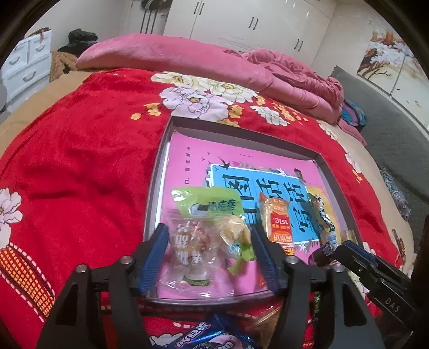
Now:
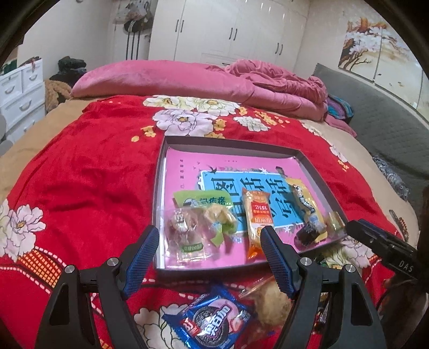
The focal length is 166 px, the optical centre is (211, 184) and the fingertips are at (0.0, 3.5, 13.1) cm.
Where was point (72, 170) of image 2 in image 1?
[58, 148]
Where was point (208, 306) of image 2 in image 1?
[208, 341]
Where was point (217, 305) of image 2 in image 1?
[219, 341]
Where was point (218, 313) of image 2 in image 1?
[219, 348]
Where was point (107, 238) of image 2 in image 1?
[88, 242]
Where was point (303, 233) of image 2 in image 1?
[321, 255]
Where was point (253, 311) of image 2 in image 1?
[257, 345]
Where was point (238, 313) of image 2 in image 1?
[242, 348]
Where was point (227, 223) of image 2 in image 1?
[244, 243]
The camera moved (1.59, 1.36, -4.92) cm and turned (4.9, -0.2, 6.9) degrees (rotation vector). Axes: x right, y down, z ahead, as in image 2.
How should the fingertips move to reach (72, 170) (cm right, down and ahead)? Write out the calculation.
In image 1: (58, 148)
Lens distortion: too large to triangulate
Depth ≈ 20.8 cm
Right of the camera ≈ -23.7 cm
Down from the camera ≈ -2.3 cm
From the fingertips = (right, down, depth) - fingertips = (-23.7, -2.3, 20.8) - (0.0, 3.5, 13.1) = (-23.7, -5.8, 7.7) cm
Between the fingers? no
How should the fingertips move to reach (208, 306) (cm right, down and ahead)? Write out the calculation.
In image 1: (208, 341)
Lens distortion: too large to triangulate
Depth ≈ 12.2 cm
Right of the camera ≈ -0.3 cm
Down from the camera ≈ 11.2 cm
From the fingertips = (right, down, depth) - fingertips = (-0.3, 11.2, 12.2) - (0.0, 3.5, 13.1) = (-0.3, 7.7, -0.9) cm
Between the fingers? no
